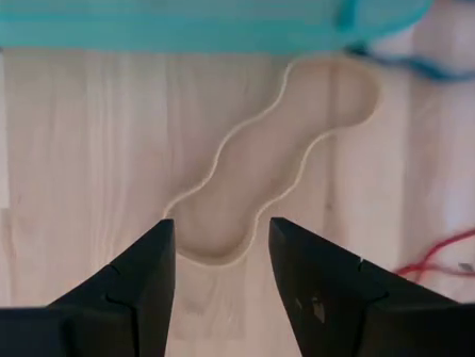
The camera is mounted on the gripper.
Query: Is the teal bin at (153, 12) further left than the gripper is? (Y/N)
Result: Y
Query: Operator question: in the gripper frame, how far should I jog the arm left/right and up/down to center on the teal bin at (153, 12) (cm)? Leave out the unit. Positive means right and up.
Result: (-3.0, 7.2)
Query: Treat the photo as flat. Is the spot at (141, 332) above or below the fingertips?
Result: below
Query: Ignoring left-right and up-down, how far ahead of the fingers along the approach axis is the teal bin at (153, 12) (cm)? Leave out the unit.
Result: 11.5
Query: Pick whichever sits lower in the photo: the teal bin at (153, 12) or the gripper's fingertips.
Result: the gripper's fingertips
